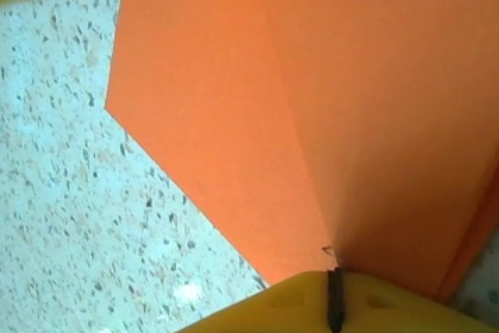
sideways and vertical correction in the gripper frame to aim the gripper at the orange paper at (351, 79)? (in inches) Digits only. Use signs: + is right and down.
0.1, -1.5
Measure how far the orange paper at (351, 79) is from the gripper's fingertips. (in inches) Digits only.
1.5
